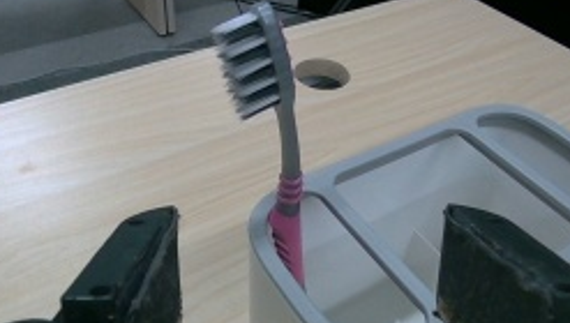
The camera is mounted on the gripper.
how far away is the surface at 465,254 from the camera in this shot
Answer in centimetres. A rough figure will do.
9 centimetres
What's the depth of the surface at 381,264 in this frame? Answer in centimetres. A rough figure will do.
16 centimetres
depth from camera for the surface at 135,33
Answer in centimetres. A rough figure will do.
170 centimetres
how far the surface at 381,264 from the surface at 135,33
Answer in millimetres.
1689 millimetres
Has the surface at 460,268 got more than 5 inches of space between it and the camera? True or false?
false
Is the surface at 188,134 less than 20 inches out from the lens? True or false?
true
